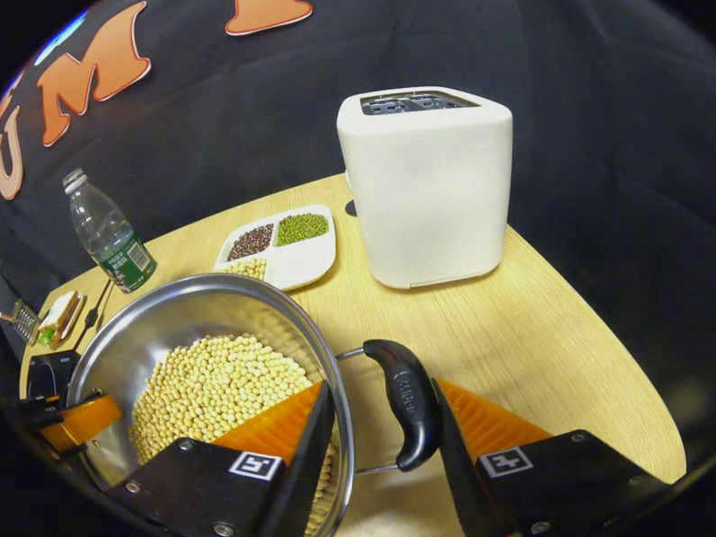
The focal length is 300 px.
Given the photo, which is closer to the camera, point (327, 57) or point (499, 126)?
point (499, 126)

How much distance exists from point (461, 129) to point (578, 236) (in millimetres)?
545

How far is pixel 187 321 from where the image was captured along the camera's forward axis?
0.218m

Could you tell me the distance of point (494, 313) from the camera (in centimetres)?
20.5

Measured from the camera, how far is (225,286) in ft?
0.654

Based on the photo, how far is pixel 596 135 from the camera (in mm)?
341

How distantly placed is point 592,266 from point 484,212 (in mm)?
516

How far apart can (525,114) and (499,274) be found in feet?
1.765

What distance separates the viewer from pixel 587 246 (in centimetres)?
47.3

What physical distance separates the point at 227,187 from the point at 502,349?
1.864 ft

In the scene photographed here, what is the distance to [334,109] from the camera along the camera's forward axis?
0.464 m

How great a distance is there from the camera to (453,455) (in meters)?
0.077

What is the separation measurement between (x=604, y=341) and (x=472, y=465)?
0.567 ft

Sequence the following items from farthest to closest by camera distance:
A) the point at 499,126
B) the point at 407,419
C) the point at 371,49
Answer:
the point at 371,49 → the point at 499,126 → the point at 407,419

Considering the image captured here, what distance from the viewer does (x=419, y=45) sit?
38.7 centimetres

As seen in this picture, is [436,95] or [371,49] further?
[371,49]

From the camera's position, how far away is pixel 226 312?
213 mm

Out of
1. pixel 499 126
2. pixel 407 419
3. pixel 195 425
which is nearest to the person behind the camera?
pixel 407 419

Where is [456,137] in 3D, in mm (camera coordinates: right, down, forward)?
(57, -87, 145)

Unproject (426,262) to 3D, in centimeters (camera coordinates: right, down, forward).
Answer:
(5.2, -0.5, 21.3)

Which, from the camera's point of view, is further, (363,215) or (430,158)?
(363,215)

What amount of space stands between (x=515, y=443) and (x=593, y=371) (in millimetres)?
129

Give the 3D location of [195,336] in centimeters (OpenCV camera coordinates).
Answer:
(-14.7, 7.0, 22.4)
